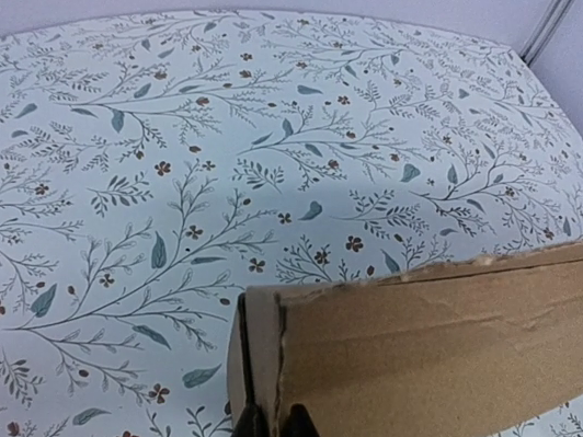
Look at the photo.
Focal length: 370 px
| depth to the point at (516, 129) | 504mm |
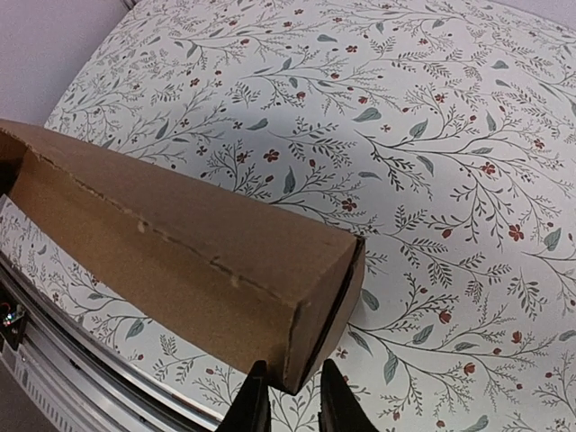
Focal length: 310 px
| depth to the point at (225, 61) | 422mm |
